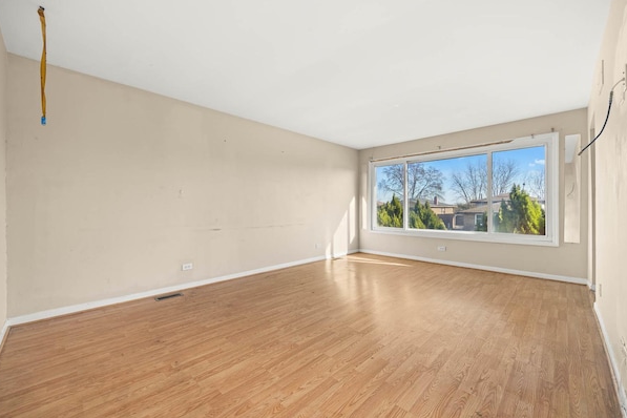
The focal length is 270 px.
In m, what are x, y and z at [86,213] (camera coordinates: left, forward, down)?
(2.63, 3.05, 0.05)

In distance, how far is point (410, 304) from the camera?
11.0ft

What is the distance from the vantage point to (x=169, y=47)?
2572mm

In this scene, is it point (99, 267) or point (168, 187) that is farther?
point (168, 187)

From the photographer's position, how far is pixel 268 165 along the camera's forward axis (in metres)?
5.02

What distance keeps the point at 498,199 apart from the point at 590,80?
88.1 inches

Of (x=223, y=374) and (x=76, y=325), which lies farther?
(x=76, y=325)

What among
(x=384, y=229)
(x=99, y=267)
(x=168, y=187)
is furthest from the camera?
(x=384, y=229)

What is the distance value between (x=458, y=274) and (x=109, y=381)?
4914 millimetres

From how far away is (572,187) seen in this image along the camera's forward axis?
14.1 feet

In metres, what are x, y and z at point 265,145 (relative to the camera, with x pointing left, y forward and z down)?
(0.90, 4.98, -1.18)

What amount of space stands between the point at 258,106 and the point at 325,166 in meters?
2.41

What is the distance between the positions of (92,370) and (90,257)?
5.25ft

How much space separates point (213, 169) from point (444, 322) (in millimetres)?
3706

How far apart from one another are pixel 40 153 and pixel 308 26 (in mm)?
3033

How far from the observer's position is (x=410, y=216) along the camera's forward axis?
6338 mm

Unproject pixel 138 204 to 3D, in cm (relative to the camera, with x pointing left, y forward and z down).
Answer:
(228, 344, -6)

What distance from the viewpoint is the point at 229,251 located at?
4.42m

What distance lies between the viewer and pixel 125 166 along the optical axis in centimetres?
333

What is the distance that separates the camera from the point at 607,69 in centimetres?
229

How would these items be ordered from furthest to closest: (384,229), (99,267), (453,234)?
(384,229) > (453,234) > (99,267)

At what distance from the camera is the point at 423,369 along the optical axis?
2019 millimetres

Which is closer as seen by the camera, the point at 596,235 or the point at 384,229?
the point at 596,235
